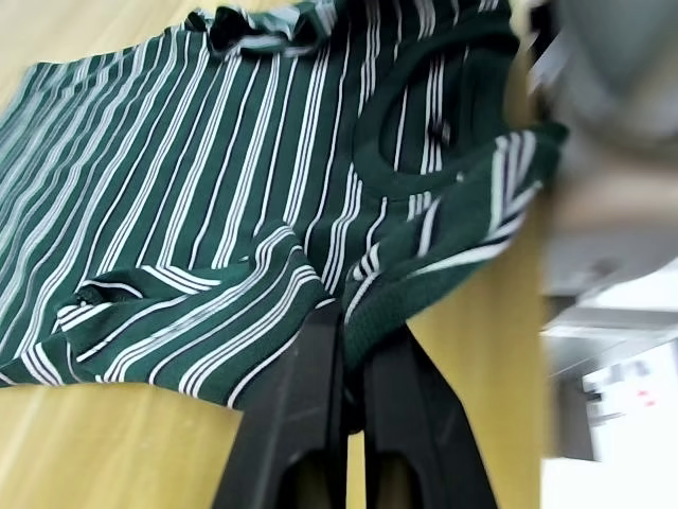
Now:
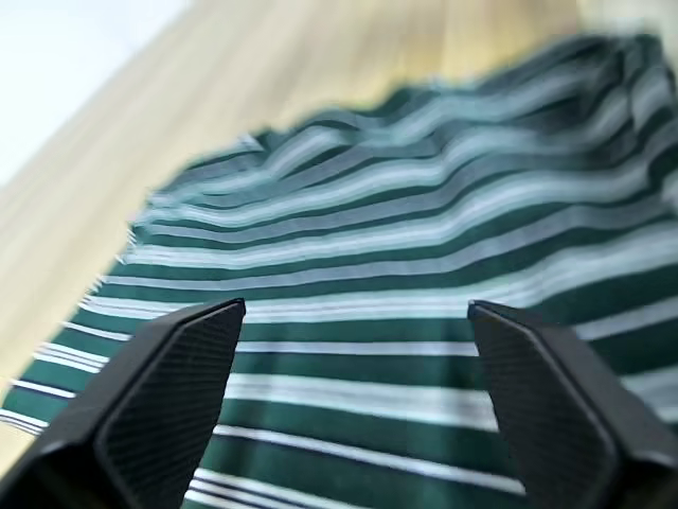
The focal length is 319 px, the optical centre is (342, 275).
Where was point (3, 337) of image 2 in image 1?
out of view
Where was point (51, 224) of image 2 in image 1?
out of view
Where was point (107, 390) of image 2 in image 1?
on the gripper
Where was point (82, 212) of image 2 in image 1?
out of view
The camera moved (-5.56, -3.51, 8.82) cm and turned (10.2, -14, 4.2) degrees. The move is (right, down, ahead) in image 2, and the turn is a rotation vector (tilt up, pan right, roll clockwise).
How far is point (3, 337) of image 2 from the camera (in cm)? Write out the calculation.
In image 1: out of view, so can't triangulate
Depth ≈ 27.8 cm
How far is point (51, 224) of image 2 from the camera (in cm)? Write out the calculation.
In image 1: out of view, so can't triangulate
Depth ≈ 39.2 cm
